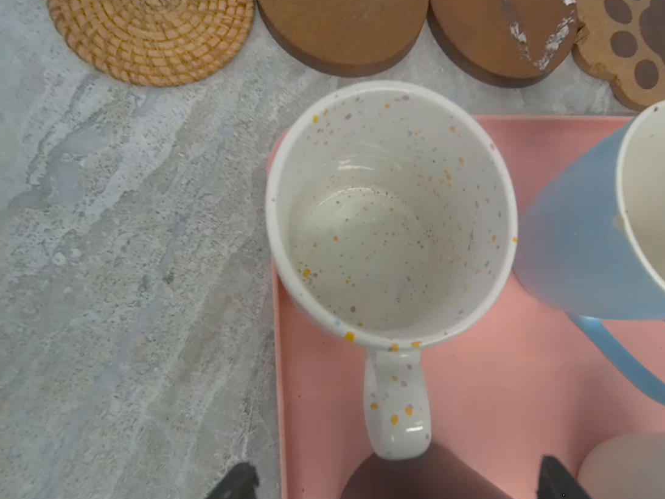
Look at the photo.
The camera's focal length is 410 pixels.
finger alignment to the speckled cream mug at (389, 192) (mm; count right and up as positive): (-1, 10)
